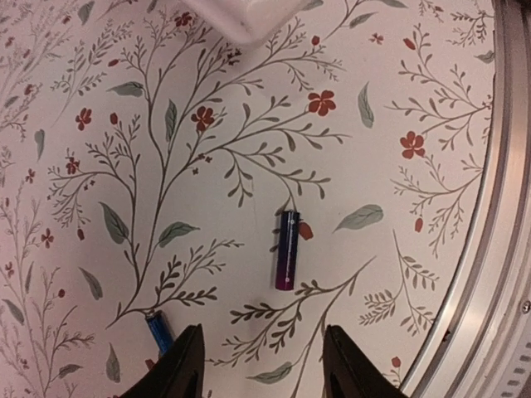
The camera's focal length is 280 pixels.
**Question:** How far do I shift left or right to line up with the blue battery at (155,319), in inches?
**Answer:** 2.5 in left

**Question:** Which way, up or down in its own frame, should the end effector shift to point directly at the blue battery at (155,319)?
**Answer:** down

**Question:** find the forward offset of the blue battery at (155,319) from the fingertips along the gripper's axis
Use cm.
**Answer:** approx. 4.1 cm

